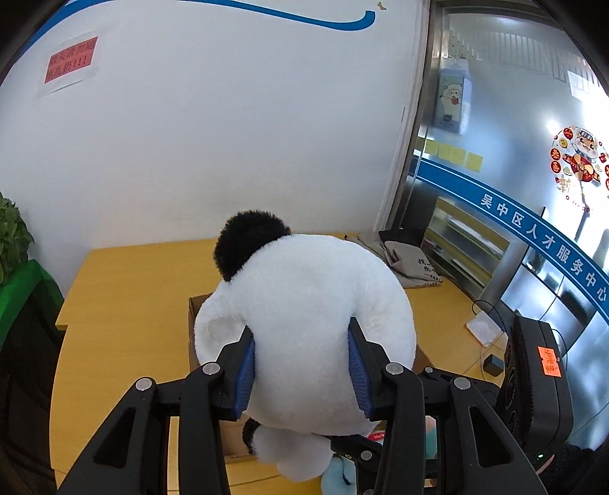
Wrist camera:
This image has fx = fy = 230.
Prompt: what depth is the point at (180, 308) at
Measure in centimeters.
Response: The point at (180, 308) has a depth from the camera of 51.9 cm.

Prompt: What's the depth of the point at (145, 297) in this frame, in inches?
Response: The distance from the camera to the point at (145, 297) is 20.3 in.

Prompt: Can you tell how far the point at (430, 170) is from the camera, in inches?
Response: The range from the camera to the point at (430, 170) is 35.7 in.

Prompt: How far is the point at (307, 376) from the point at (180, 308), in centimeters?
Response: The estimated distance from the point at (180, 308) to the point at (307, 376) is 53.1 cm.

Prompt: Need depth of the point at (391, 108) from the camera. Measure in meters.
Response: Looking through the camera, the point at (391, 108) is about 0.788 m away.

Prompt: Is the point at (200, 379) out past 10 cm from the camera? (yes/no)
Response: no

